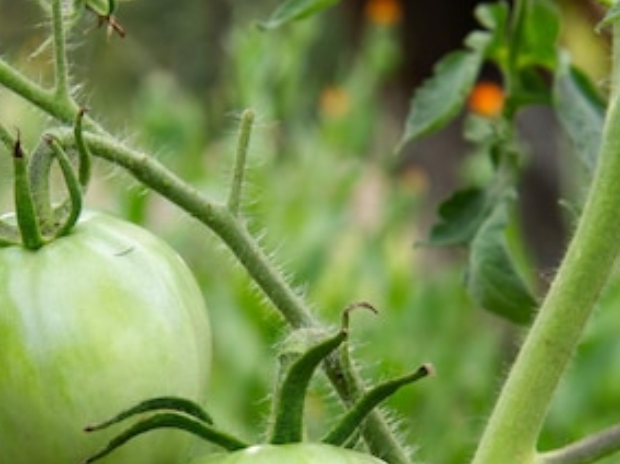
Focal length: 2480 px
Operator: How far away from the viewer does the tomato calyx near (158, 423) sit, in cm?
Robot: 45.8 cm
